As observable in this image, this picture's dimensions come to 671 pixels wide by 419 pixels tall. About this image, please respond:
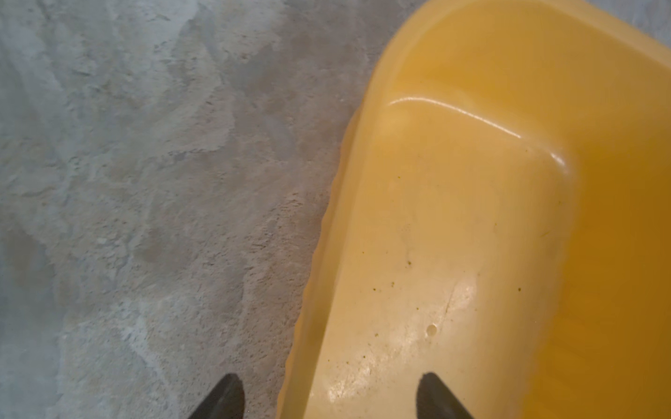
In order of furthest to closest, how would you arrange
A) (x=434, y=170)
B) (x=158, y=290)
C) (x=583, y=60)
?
(x=434, y=170) > (x=158, y=290) > (x=583, y=60)

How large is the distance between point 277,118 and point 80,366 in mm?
127

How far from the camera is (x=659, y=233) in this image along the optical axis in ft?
0.459

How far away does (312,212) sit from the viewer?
0.148 m

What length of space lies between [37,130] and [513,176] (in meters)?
0.215

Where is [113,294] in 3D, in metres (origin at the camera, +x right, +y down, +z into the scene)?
(-0.093, 0.033, 0.131)

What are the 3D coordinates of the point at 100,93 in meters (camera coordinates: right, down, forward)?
(-0.093, -0.043, 0.123)

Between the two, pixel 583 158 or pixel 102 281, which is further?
pixel 583 158

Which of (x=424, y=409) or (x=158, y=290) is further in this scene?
(x=158, y=290)

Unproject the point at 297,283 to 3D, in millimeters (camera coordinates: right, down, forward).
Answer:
(-18, 33, 149)

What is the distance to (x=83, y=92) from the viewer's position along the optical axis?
0.122m

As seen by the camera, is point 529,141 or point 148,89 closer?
point 148,89

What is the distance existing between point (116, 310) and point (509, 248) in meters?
0.191

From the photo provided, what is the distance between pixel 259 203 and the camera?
14.2cm

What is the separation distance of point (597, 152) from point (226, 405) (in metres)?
0.190

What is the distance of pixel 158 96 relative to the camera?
0.128 metres

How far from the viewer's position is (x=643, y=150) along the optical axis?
0.459 feet

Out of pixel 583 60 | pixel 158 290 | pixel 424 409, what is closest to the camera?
pixel 424 409

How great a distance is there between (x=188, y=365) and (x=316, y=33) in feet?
0.495

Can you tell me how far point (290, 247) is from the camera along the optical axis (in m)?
0.147

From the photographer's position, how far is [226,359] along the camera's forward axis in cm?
14.4

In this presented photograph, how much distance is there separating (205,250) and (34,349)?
74 millimetres

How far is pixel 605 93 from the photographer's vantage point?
12.7 centimetres
